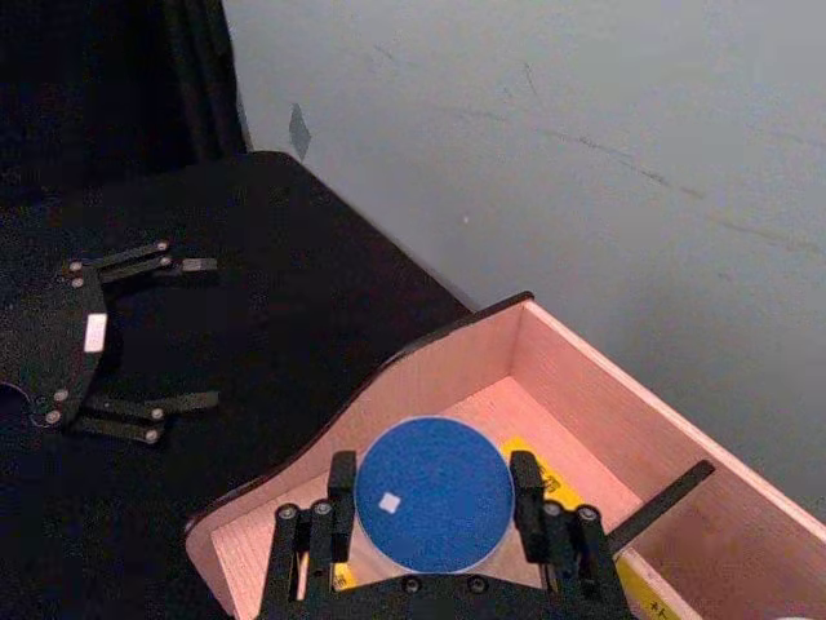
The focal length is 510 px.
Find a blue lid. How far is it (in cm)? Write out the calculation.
Pixel: (434, 490)
Opposite edges: (355, 494), (513, 494)
Span in pixels = 513 − 355 = 158 px
Physical span ≈ 4.7 cm
Distance = focal length × physical span ÷ span in pixels = 510 × 4.7 ÷ 158 = 15.2 cm
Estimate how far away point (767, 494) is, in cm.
17.6
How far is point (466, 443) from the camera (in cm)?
15.8
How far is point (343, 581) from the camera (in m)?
0.205
